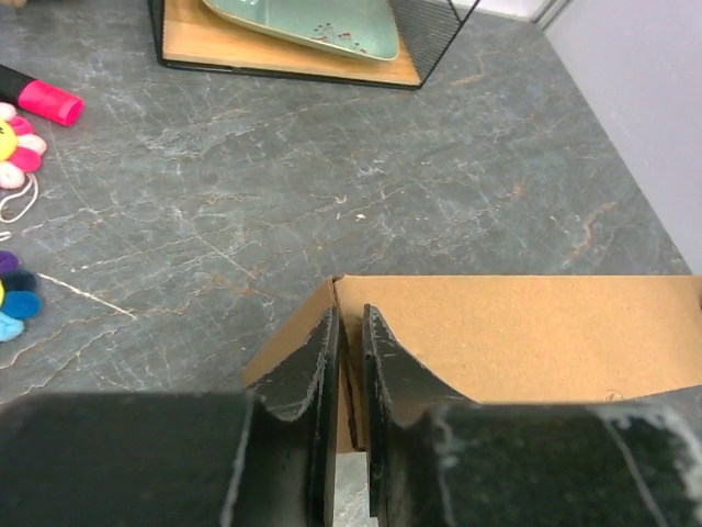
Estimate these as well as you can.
1. If the robot picked up the box near (508, 339), which horizontal direction would it need to carry it to reach the marker near (30, 93)?
left
2. In this wrist-camera image, is the marker near (30, 93) farther from the camera than the box near (508, 339) or closer to it?
farther
3. On screen, relative to the marker near (30, 93), is the box near (508, 339) up or down?
down
